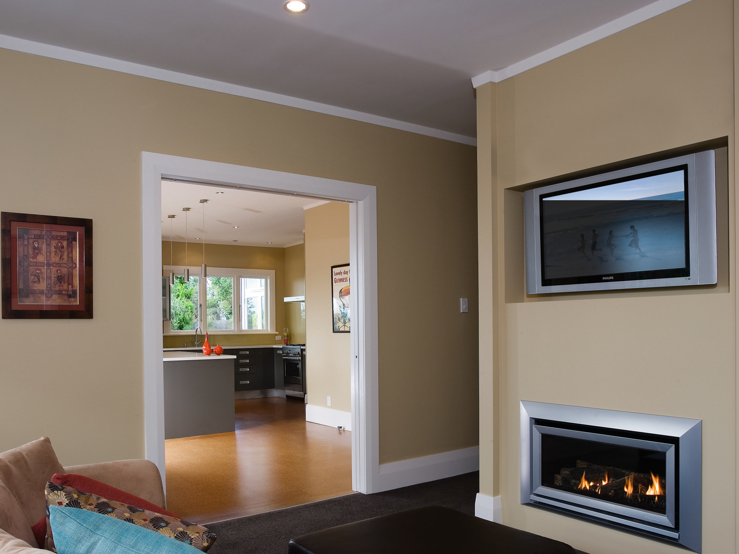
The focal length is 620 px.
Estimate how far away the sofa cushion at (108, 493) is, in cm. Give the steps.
Endpoints: (51, 479), (179, 516)
True size: about 36.9 cm
Size in pixels = sqrt((179 - 51)^2 + (516 - 479)^2) = 133 px
Depth = focal length * true size / size in pixels = 620 * 36.9 / 133 = 172.0 cm
